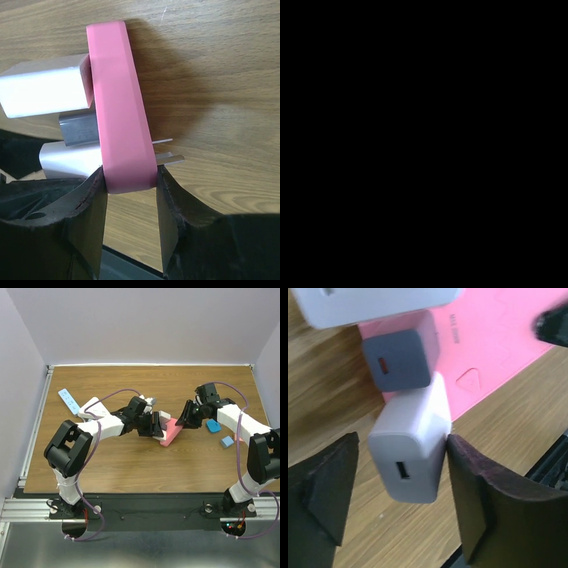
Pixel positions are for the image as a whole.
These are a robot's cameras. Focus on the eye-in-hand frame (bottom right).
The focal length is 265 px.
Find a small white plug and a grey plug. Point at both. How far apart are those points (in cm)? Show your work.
Small white plug: at (409, 446), depth: about 10.6 cm
Grey plug: at (400, 360), depth: about 11.6 cm
Difference across the image: about 3.7 cm
Depth difference = 11.6 - 10.6 = 1.0 cm
Total distance = sqrt(difference across the image^2 + depth difference^2) = sqrt(3.7^2 + 1.0^2) = 3.8 cm
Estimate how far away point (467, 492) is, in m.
0.098
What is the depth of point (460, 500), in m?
0.113
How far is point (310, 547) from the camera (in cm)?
8.3
